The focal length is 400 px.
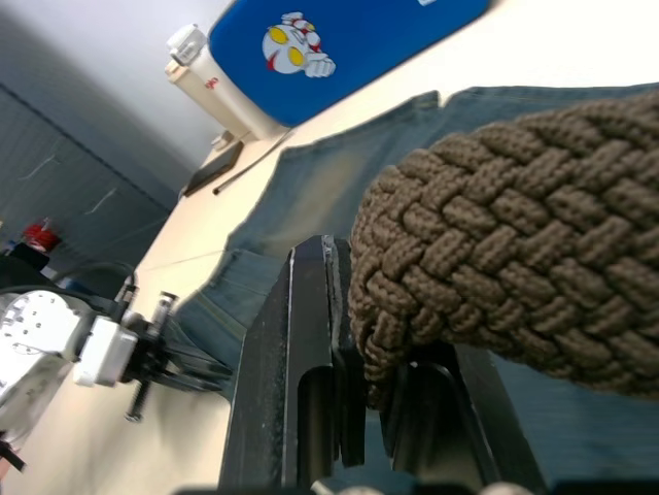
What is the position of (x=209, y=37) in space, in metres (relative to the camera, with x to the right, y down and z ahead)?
(-0.185, -0.321, 0.622)

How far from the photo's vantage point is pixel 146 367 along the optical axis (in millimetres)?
369

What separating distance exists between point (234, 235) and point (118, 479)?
323 mm

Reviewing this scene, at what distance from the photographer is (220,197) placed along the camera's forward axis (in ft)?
2.490

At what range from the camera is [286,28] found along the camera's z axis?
1.904 feet

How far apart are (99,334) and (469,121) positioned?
386mm

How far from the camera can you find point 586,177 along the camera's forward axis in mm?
55

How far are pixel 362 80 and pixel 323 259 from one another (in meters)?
0.599

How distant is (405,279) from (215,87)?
0.760 meters

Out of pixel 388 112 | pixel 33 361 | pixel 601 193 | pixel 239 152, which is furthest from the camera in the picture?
pixel 239 152

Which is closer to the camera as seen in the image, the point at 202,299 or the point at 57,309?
the point at 57,309

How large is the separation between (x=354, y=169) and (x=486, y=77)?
17.2cm

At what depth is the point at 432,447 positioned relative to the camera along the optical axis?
0.061 meters

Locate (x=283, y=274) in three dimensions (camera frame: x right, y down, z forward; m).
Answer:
(-0.008, 0.006, 0.075)

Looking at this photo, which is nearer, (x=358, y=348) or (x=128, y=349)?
(x=358, y=348)

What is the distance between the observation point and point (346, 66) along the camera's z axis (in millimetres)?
605

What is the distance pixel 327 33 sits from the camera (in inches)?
22.59

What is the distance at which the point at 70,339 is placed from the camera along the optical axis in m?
0.339

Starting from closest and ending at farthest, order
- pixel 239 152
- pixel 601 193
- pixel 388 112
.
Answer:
pixel 601 193 → pixel 388 112 → pixel 239 152

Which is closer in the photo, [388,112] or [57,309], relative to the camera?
[57,309]

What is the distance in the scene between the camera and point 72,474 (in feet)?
1.625

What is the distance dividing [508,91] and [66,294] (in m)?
0.452

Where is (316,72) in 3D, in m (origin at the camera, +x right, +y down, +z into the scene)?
(-0.018, -0.265, 0.622)
